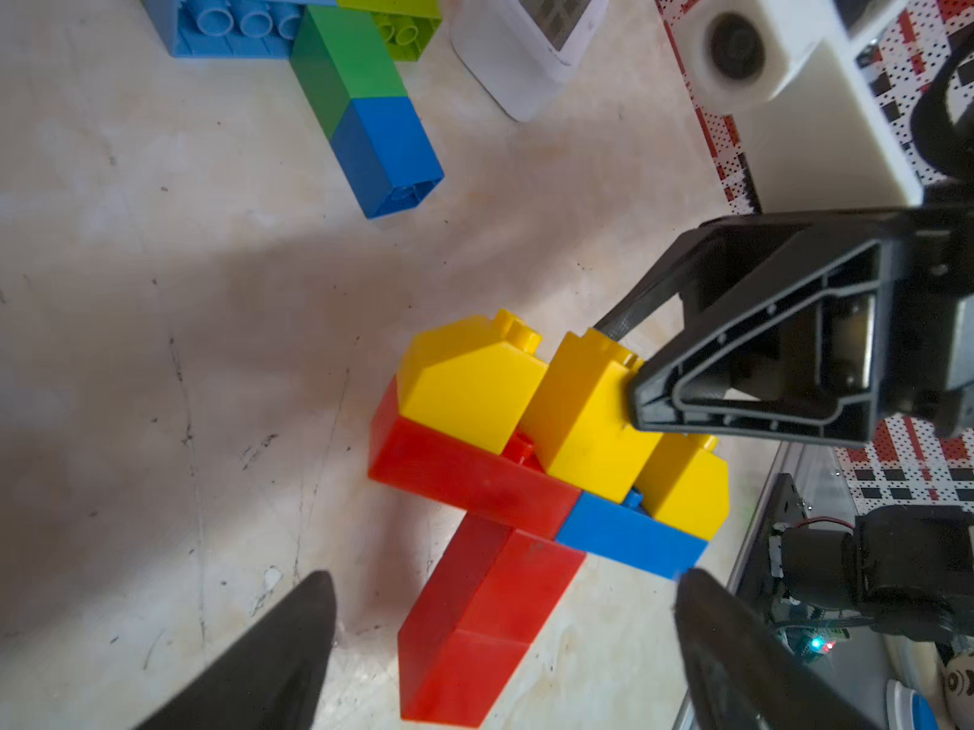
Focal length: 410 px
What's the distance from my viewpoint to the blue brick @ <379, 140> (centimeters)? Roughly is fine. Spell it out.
eighteen centimetres
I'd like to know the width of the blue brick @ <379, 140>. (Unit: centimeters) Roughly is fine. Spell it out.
four centimetres
